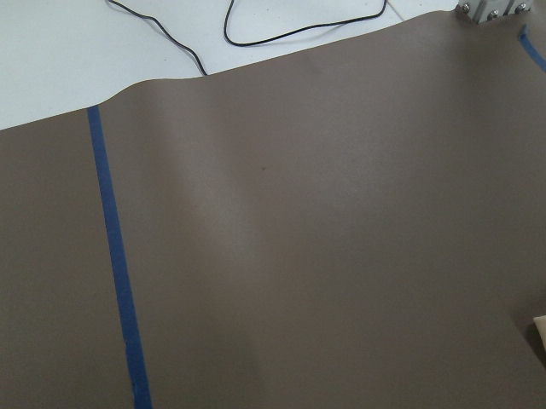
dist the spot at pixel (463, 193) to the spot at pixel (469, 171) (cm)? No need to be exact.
Approx. 2 cm
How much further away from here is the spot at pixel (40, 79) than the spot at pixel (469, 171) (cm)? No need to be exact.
Approx. 22 cm
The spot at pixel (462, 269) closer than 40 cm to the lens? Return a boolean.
True
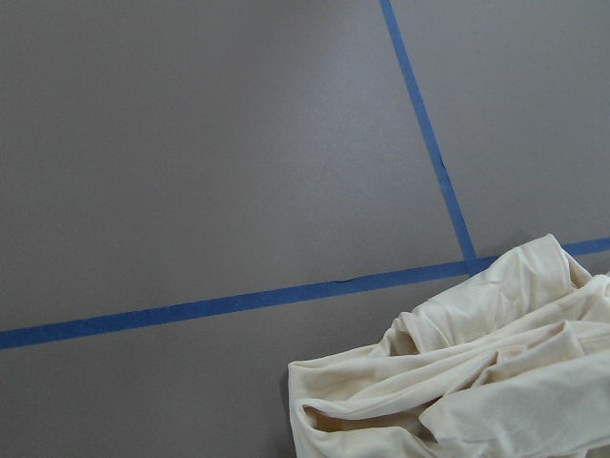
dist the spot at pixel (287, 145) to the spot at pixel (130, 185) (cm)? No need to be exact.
Approx. 11 cm
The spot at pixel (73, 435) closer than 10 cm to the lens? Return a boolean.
False
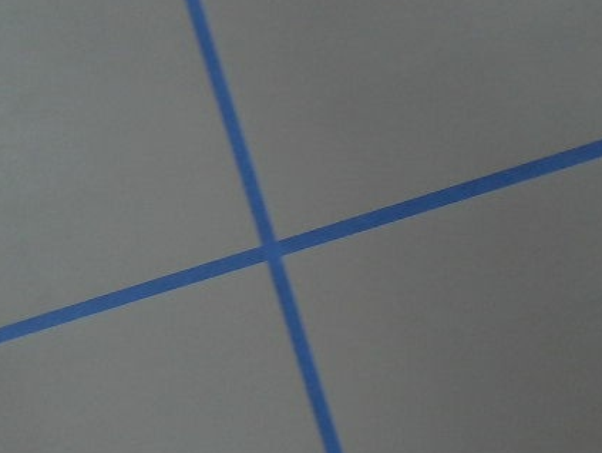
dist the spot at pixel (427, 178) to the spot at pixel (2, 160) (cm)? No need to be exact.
Approx. 28 cm
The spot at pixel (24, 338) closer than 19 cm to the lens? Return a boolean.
False
